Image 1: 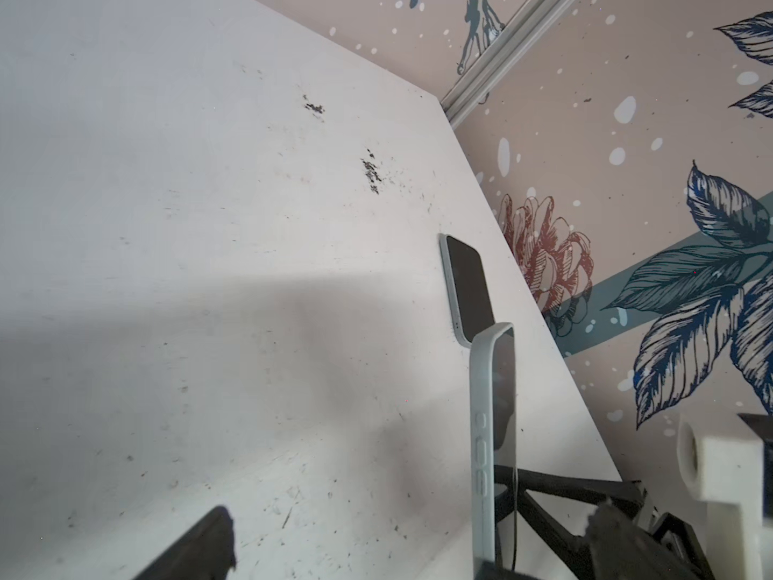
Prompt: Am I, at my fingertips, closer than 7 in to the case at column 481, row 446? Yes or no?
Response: Yes.

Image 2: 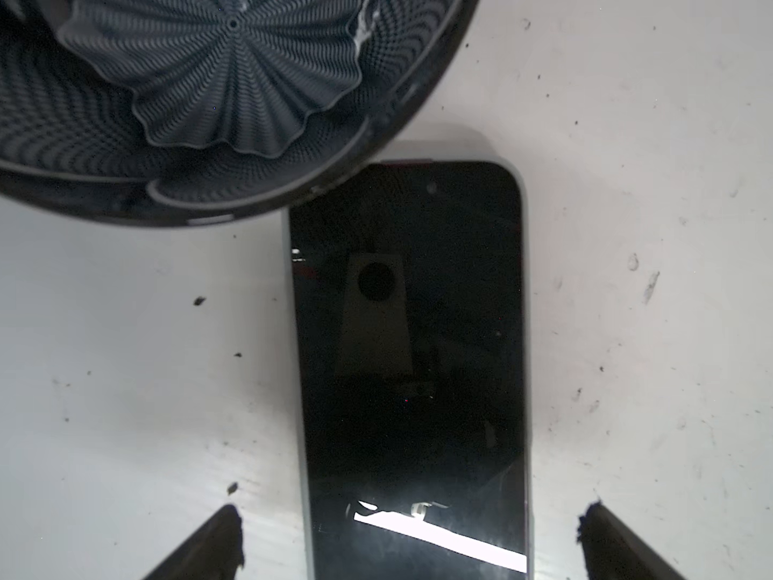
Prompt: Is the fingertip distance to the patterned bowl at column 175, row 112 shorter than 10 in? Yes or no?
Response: Yes.

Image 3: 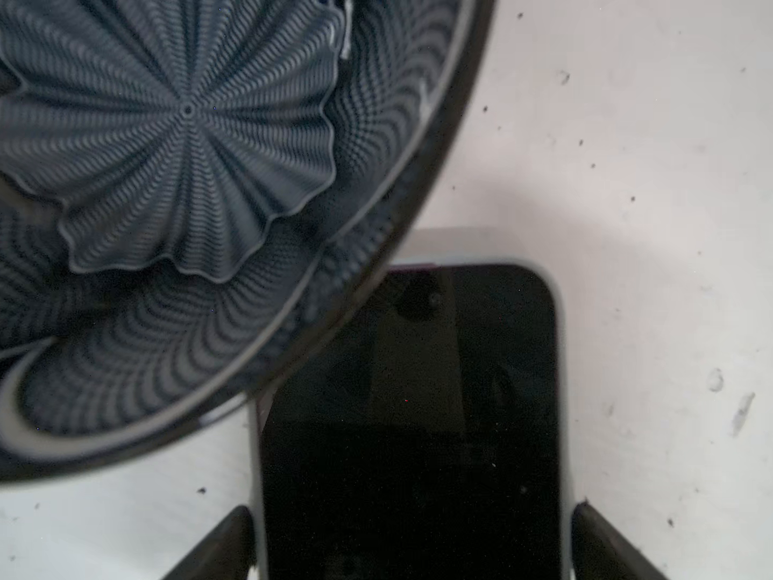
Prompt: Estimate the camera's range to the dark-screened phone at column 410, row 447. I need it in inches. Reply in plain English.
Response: 3.4 in.

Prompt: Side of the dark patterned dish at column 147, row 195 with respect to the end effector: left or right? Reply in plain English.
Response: Left, as far as I can tell.

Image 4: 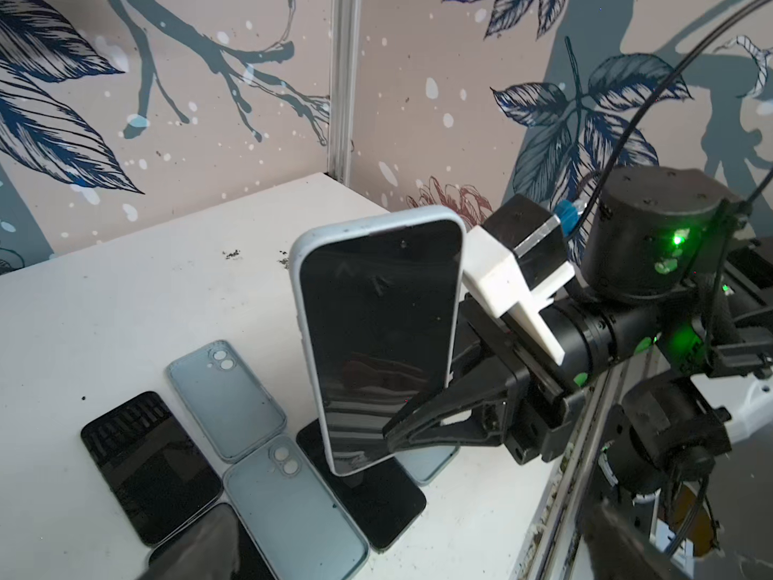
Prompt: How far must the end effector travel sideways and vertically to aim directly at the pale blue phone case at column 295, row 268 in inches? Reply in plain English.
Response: About 1.6 in to the left and 1.7 in up.

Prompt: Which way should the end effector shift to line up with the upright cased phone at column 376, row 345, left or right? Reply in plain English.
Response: Should be left.

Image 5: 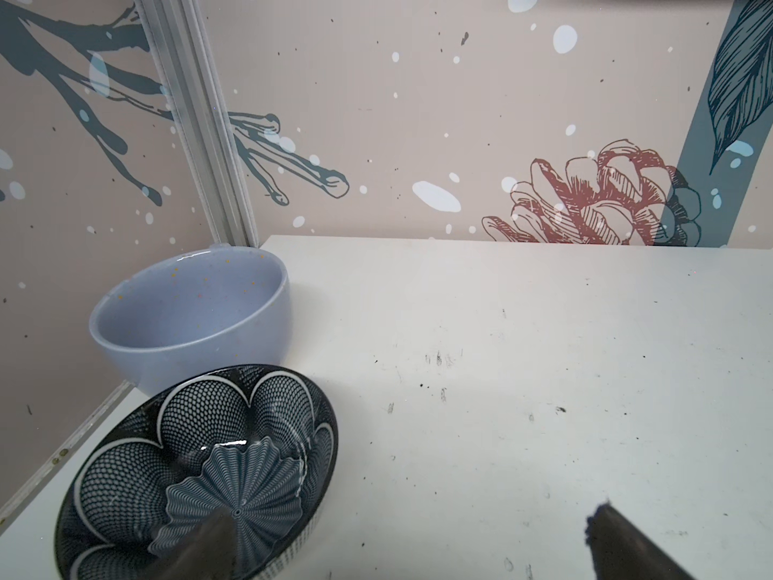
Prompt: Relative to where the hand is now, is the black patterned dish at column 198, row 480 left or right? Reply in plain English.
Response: Left, that's it.

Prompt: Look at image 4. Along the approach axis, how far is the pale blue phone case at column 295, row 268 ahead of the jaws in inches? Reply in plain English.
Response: 2.5 in.

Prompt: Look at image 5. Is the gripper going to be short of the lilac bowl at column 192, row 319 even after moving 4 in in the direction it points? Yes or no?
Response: Yes.

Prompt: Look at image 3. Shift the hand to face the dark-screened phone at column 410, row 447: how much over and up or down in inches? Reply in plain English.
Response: About 0.0 in to the right and 0.9 in up.

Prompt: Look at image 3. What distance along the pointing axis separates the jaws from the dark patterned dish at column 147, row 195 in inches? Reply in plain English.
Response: I'd say 0.8 in.

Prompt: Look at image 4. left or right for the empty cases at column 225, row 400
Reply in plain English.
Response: Going by the photo, left.

